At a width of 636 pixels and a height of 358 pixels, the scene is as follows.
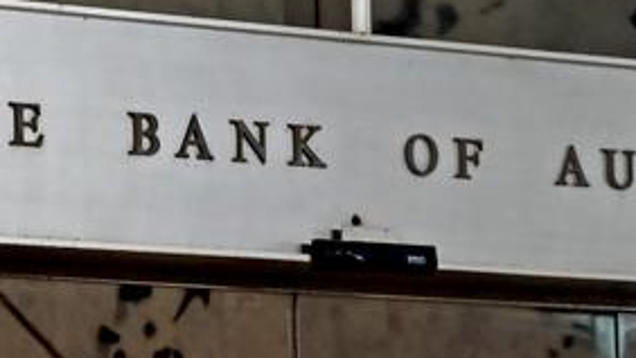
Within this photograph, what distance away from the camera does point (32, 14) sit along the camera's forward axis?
12648 millimetres

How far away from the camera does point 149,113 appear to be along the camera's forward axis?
506 inches

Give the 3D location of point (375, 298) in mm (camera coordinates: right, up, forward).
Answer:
(192, -400, 14117)

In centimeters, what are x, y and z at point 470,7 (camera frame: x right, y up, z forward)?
(55, 62, 1524)

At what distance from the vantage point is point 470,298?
14256 mm

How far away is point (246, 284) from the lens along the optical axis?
13.7m

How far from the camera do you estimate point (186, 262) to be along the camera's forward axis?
13164mm

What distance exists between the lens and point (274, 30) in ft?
43.0

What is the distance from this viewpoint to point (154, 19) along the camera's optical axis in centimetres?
1286

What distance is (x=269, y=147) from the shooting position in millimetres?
13067

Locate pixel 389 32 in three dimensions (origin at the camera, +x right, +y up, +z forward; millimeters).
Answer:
(253, 522, 15022)

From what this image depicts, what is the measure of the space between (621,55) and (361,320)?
5.89ft

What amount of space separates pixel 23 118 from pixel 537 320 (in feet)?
8.36

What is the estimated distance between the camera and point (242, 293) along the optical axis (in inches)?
545

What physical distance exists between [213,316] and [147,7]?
1.27 metres

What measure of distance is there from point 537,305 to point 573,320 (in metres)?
0.19

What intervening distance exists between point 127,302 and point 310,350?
0.78m

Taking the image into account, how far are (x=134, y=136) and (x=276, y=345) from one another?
1.45 meters
